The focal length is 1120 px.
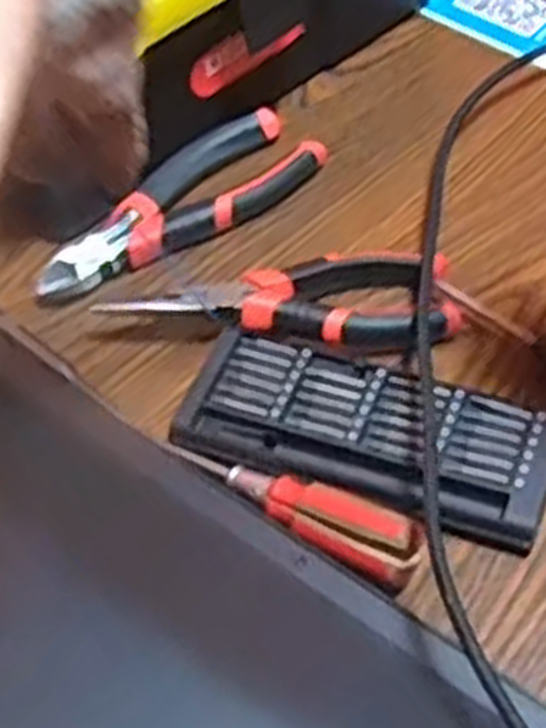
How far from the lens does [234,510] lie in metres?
0.441

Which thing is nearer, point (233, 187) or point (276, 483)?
point (276, 483)

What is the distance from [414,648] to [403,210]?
0.772 ft

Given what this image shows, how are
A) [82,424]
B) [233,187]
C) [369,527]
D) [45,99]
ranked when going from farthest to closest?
[233,187], [82,424], [369,527], [45,99]

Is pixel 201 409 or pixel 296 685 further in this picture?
pixel 201 409

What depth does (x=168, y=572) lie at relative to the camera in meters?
0.408

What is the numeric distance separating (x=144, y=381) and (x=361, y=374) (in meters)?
0.096

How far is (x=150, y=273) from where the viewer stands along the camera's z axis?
538mm

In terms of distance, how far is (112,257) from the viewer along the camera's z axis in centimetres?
53.4

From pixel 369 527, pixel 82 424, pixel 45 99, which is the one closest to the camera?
pixel 45 99

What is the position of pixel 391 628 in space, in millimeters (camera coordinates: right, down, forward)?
(43, 96, 407)

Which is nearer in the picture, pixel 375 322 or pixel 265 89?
pixel 375 322

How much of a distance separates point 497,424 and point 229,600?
0.136 m

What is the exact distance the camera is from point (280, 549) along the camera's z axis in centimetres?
42.8

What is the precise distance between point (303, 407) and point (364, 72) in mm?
235

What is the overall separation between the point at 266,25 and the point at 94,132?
0.220m

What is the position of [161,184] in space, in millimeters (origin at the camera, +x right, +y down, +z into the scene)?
(-55, -89, 560)

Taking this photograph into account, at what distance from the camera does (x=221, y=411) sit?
474 millimetres

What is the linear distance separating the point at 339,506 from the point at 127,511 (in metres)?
0.081

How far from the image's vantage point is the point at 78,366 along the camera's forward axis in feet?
1.650

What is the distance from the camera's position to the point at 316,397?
0.475 meters

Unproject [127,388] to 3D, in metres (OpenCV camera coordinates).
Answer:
(-0.064, 0.011, 0.496)

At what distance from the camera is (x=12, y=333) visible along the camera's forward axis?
0.509 meters
